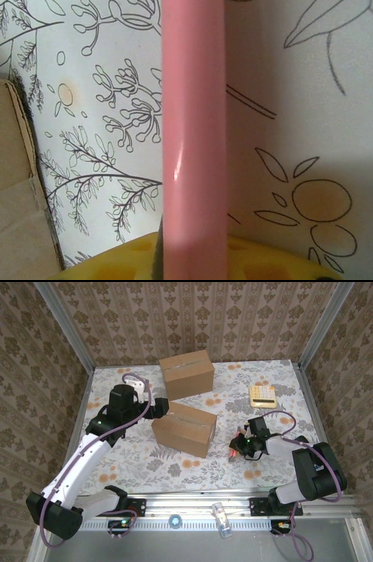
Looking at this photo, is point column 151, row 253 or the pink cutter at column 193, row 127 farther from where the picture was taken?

point column 151, row 253

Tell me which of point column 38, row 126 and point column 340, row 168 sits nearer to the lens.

point column 340, row 168

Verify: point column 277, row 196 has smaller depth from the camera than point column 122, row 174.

yes

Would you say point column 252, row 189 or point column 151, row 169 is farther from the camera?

point column 151, row 169

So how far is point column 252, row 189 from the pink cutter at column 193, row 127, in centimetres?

3.2

